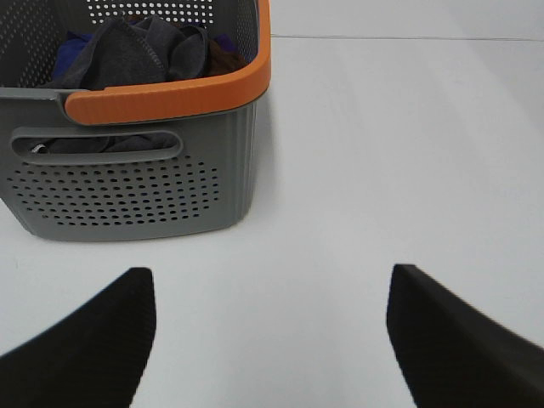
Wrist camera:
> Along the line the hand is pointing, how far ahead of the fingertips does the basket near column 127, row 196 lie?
23.8 centimetres
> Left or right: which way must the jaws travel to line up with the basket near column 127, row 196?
Left
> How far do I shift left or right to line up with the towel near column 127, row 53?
Left by 13.8 centimetres
